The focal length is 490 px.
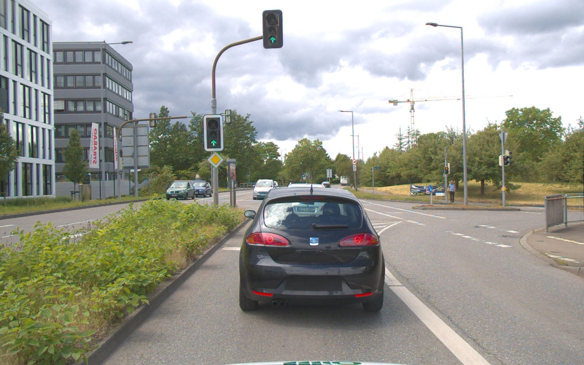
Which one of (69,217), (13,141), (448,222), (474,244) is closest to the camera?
(474,244)

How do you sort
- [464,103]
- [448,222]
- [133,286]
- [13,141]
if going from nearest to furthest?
1. [133,286]
2. [448,222]
3. [464,103]
4. [13,141]

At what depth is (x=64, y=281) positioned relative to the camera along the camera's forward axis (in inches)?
197

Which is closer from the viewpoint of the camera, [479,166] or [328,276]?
[328,276]

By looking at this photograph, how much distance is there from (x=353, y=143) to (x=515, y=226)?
157 ft

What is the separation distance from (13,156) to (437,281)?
32458 millimetres

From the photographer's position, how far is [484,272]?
340 inches

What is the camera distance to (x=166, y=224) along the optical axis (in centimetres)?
1173

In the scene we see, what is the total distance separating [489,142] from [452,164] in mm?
6875

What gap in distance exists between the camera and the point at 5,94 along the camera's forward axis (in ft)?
141

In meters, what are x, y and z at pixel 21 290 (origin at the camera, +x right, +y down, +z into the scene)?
(-2.60, 1.00, 4.64)

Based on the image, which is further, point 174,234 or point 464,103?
point 464,103

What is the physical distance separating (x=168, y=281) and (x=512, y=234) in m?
11.5

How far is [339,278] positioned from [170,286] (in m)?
2.65

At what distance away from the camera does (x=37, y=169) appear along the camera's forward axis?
48172 millimetres

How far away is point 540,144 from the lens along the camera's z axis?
66.8 metres

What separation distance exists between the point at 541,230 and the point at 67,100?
68992 mm

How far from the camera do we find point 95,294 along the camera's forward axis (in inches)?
205

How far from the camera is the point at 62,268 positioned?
223 inches

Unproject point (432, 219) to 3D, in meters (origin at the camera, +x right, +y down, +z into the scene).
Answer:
(5.62, 1.60, 20.43)

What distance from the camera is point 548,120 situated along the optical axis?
6007 centimetres

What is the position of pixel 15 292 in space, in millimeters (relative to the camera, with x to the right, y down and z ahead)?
(-2637, 1008, 4596)

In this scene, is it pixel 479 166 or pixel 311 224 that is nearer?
pixel 311 224
